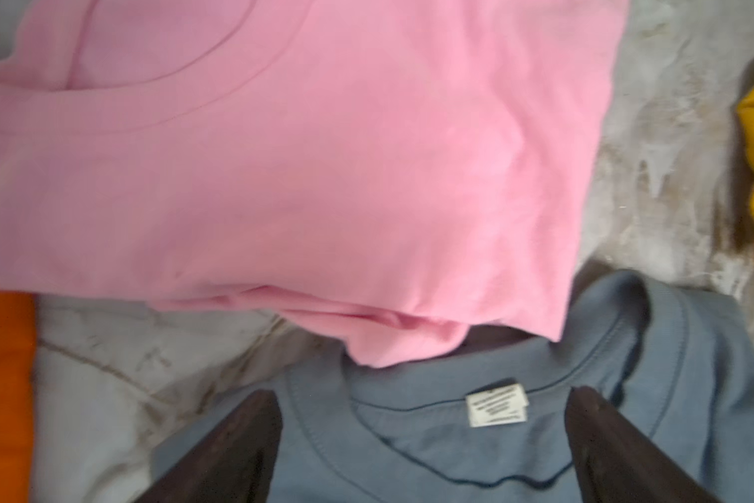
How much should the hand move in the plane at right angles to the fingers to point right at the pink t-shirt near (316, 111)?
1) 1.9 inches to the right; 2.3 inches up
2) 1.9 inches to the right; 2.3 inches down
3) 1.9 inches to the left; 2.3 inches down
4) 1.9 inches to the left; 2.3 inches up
4)
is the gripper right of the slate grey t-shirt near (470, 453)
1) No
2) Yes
1)
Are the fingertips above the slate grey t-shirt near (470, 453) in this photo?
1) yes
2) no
1)
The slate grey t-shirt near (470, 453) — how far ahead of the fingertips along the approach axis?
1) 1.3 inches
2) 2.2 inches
1)
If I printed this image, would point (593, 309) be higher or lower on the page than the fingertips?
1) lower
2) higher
2)
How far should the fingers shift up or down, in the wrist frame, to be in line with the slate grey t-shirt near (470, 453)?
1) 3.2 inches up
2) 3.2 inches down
2)
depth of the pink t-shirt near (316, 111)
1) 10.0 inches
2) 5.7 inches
2)
